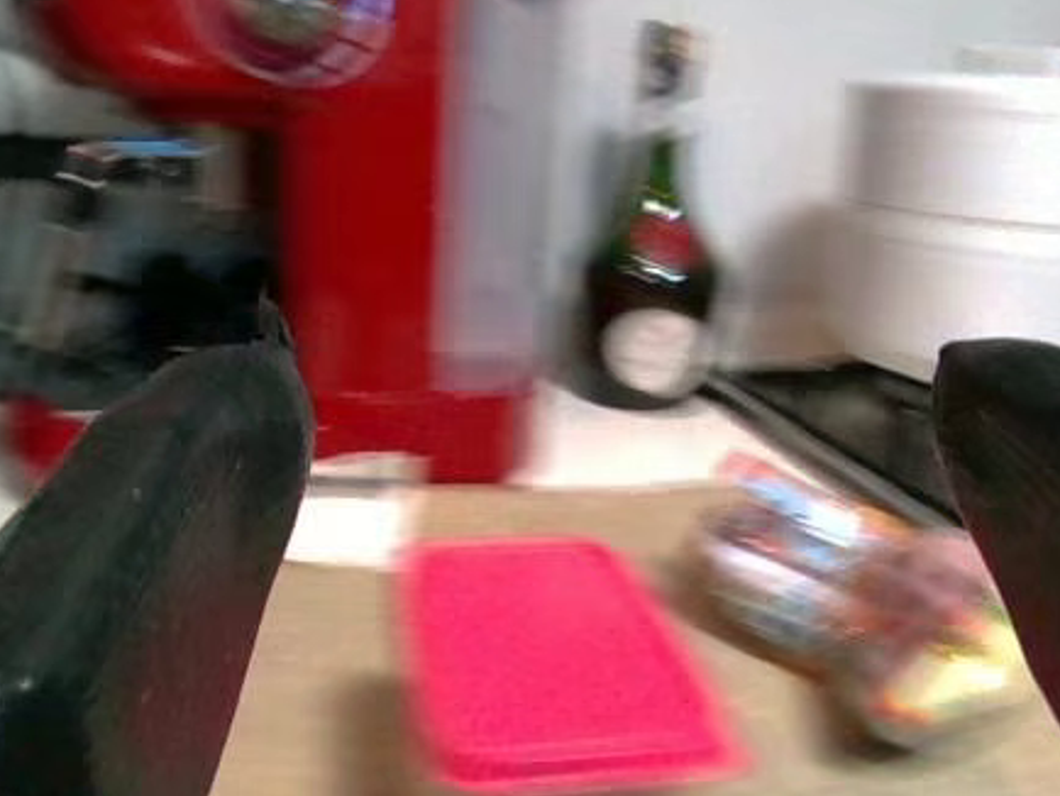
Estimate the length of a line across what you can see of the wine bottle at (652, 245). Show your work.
Actual size ≈ 23.7 cm
Edges: (638, 409), (673, 25)
Apparent size = √((673 − 638)² + (409 − 25)²) = 386 px
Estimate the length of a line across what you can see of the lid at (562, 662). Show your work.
Actual size ≈ 6.2 cm
Edges: (412, 675), (682, 652)
Apparent size = √((682 − 412)² + (675 − 652)²) = 271 px
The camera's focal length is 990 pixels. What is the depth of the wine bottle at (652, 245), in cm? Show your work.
Distance = focal length × actual size ÷ apparent size = 990 × 23.7 ÷ 386 = 60.8 cm
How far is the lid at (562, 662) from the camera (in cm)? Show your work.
Distance = focal length × actual size ÷ apparent size = 990 × 6.2 ÷ 271 = 22.6 cm
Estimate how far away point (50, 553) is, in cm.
6.1
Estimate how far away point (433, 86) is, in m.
0.433
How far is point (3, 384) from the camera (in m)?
0.437
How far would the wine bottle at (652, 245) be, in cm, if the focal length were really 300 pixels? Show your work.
Distance = focal length × actual size ÷ apparent size = 300 × 23.7 ÷ 386 = 18.4 cm
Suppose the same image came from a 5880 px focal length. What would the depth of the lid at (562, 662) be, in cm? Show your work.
Distance = focal length × actual size ÷ apparent size = 5880 × 6.2 ÷ 271 = 134.5 cm
